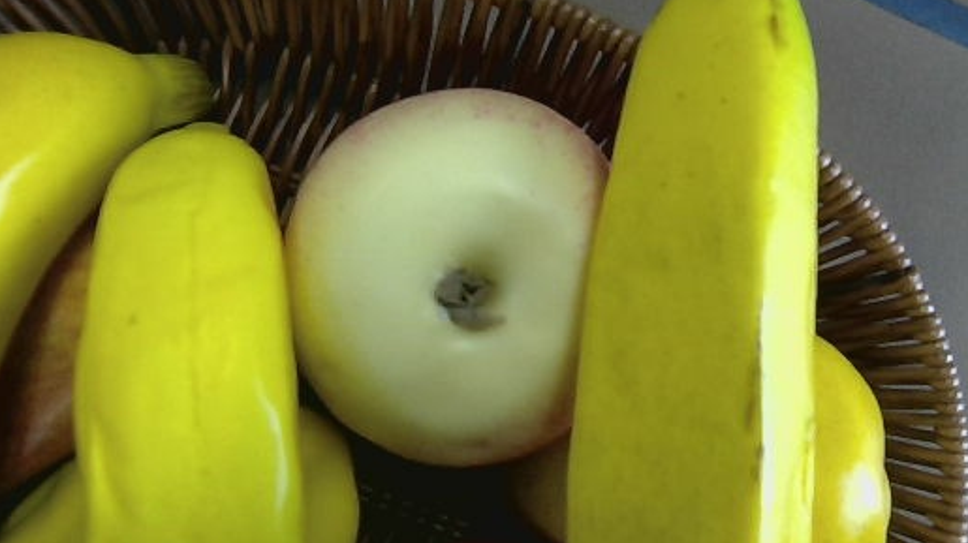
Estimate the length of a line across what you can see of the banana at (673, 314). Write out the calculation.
Actual size: about 3.9 cm
Endpoints: (584, 313), (813, 317)
Apparent size = sqrt((813 - 584)^2 + (317 - 313)^2) = 229 px
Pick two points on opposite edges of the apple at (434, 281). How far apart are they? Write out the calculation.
Actual size: about 7.4 cm
Endpoints: (409, 456), (462, 88)
Apparent size = sqrt((462 - 409)^2 + (456 - 88)^2) = 372 px
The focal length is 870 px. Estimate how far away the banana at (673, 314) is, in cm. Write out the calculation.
Distance = focal length * actual size / apparent size = 870 * 3.9 / 229 = 14.8 cm
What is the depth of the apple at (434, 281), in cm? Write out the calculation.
Distance = focal length * actual size / apparent size = 870 * 7.4 / 372 = 17.3 cm
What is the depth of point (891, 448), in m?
0.214
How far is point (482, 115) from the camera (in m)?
0.170
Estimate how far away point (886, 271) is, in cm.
20.2
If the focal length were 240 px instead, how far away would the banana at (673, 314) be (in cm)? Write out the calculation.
Distance = focal length * actual size / apparent size = 240 * 3.9 / 229 = 4.1 cm
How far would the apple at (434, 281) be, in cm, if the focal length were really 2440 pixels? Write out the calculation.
Distance = focal length * actual size / apparent size = 2440 * 7.4 / 372 = 48.5 cm
